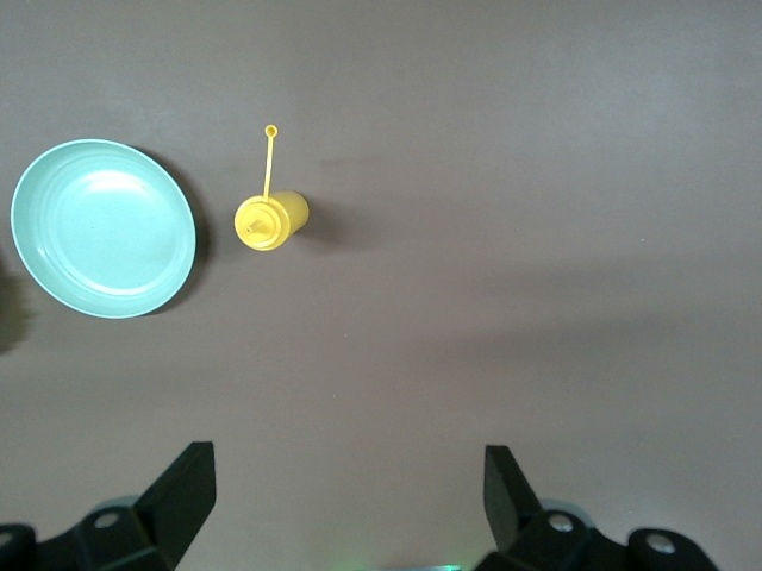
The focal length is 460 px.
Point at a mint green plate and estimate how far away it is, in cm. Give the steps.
Position in the image: (104, 231)
Endpoints: (44, 288), (163, 169)
Size in the image = √((163 − 44)² + (288 − 169)²) = 168 px
Physical size ≈ 19.6 cm
Distance = focal length × physical size / size in the image = 460 × 19.6 / 168 = 53.7 cm
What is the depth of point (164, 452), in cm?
60.2
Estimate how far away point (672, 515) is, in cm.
65.6
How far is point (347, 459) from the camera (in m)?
0.614
